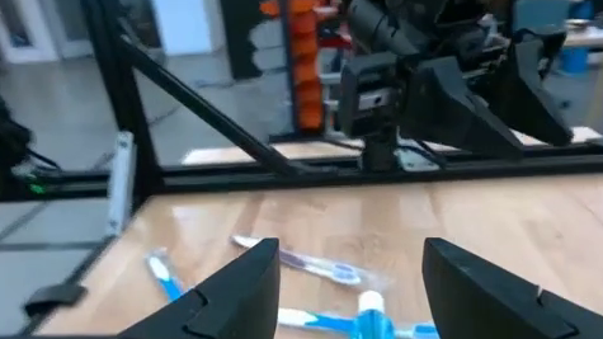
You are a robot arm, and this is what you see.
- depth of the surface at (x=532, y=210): 50.1 cm
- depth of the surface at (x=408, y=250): 45.4 cm
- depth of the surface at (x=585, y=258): 40.9 cm
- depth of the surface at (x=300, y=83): 265.4 cm
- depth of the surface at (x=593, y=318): 6.1 cm
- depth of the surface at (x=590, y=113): 285.8 cm
